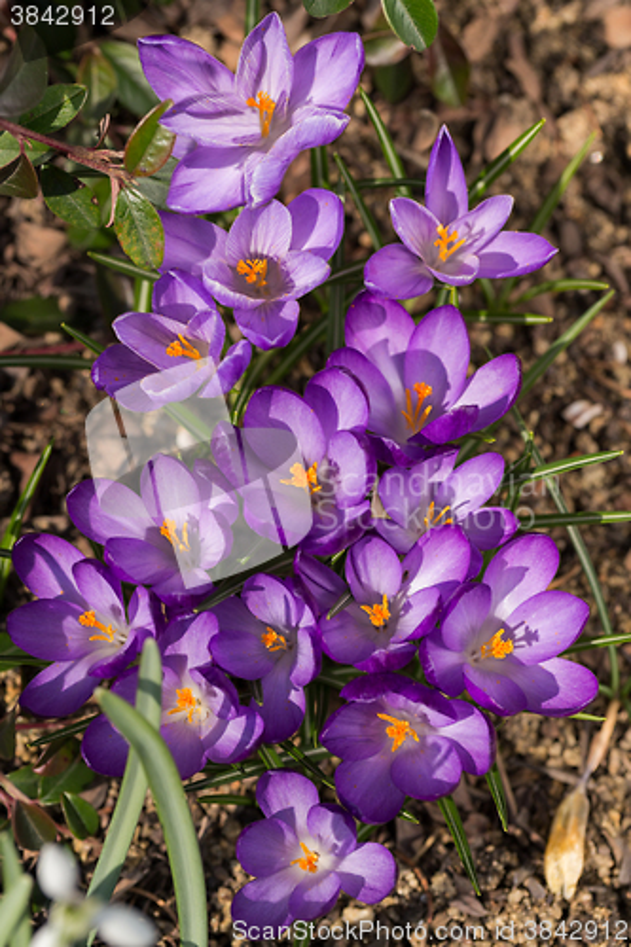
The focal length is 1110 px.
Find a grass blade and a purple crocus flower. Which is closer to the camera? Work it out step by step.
Grass blade: at (561, 343), depth: about 38.5 cm
Purple crocus flower: at (249, 110), depth: about 32.7 cm
Comparison: 32.7 < 38.5
Closer: purple crocus flower
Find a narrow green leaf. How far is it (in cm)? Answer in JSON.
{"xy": [385, 142], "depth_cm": 37.3}
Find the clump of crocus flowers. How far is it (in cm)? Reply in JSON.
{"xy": [304, 491], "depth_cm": 29.7}
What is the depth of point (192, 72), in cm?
31.7
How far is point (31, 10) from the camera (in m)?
0.374
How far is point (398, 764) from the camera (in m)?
0.289
